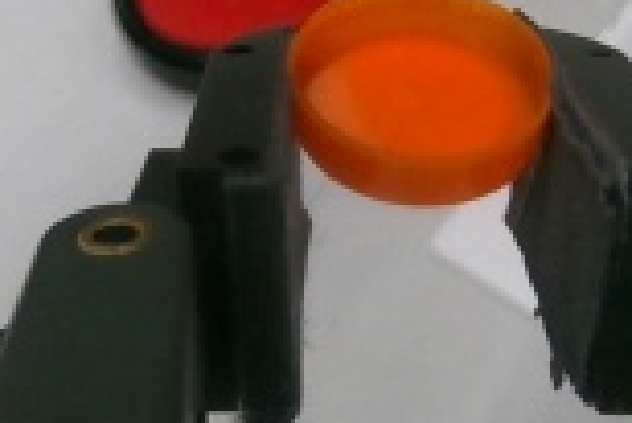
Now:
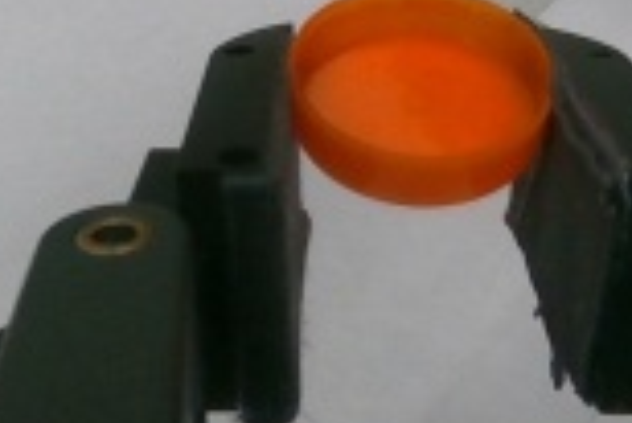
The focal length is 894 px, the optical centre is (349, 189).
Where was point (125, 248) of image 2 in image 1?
on the gripper
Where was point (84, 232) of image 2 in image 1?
on the gripper
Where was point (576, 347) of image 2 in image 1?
on the gripper
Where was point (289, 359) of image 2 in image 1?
on the gripper
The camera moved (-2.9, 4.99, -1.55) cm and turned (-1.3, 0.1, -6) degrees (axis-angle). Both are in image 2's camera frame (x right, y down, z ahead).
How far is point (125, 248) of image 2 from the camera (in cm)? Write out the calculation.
Match in image 1: it moves with the camera, so can't triangulate
Depth by eye ≈ 7.7 cm
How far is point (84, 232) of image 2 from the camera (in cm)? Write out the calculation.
Match in image 1: it moves with the camera, so can't triangulate
Depth by eye ≈ 7.9 cm
